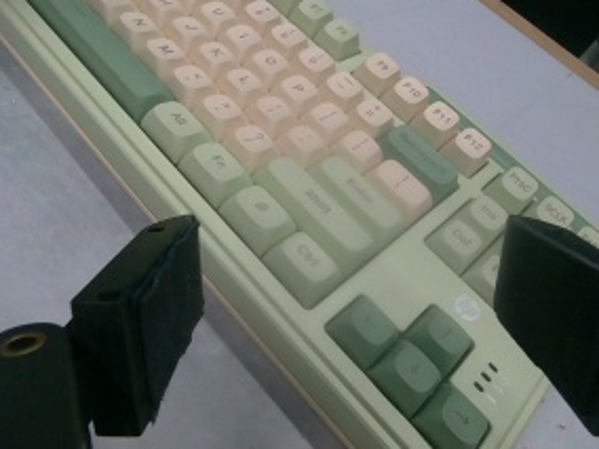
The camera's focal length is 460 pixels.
<question>Can you estimate how wide the Ctrl key seen at (x=300, y=264) actually is?
(A) 2.2 cm
(B) 1.2 cm</question>
<answer>A</answer>
<question>Tell me the distance from the camera to the keyboard seen at (x=262, y=127).
(A) 12.5 cm
(B) 18.3 cm</question>
<answer>B</answer>
